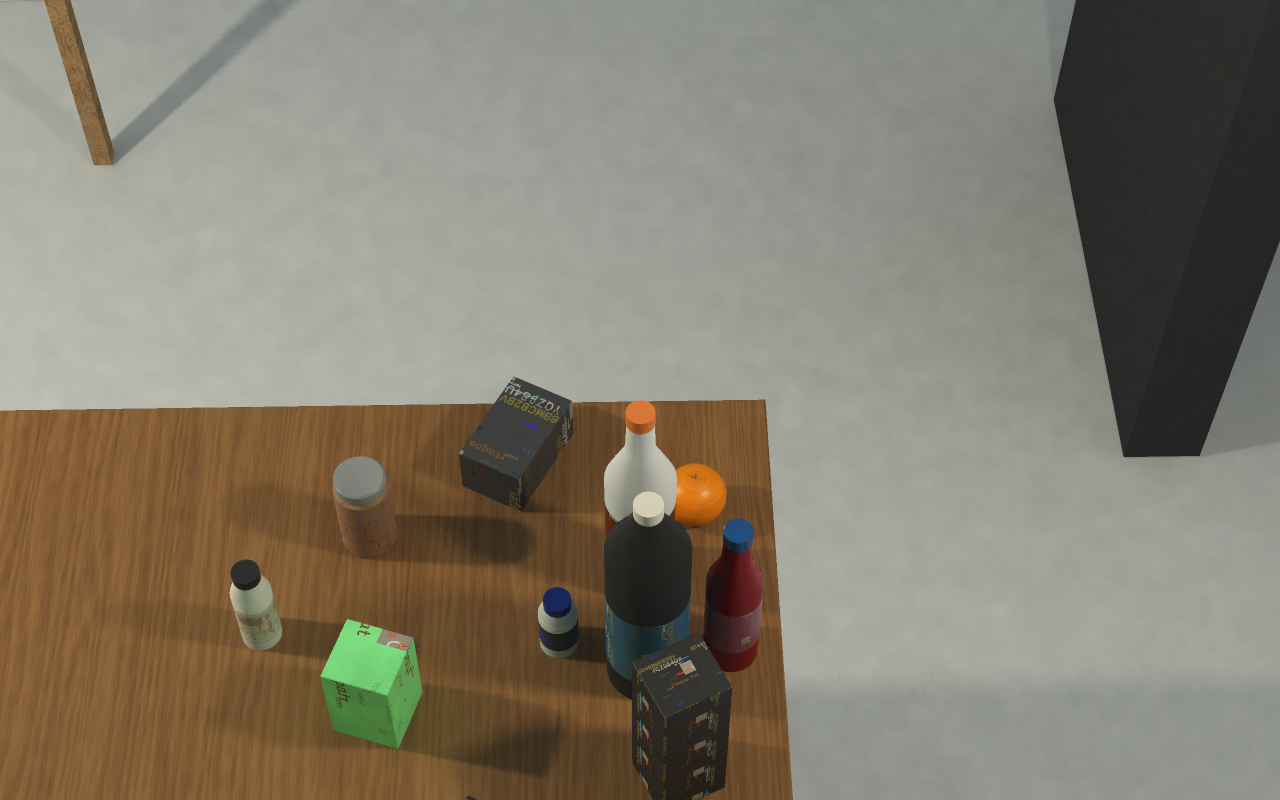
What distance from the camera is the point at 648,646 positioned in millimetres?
2117

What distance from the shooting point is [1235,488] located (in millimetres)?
3353

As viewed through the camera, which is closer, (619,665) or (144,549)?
(619,665)

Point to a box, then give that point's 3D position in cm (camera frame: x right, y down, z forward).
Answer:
(680,721), at (3.9, 30.8, 198.3)

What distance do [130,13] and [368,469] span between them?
2082mm

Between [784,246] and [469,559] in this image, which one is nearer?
[469,559]

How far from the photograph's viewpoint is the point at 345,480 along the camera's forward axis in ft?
7.346

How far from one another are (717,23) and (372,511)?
79.04 inches

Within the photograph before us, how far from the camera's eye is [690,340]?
3.537 meters

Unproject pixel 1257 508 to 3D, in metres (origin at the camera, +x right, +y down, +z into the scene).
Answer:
(0.994, 0.175, 3.329)

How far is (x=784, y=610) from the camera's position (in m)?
3.213

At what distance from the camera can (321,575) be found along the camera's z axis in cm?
230.6

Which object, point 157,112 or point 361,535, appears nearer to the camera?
point 361,535

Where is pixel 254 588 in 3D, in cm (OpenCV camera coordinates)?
(-40.4, 19.7, 216.8)

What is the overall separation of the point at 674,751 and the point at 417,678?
314mm

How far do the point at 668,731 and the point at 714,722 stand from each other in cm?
5.7

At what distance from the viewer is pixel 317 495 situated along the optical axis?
237.1 cm

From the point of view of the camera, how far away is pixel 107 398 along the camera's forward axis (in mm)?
3461
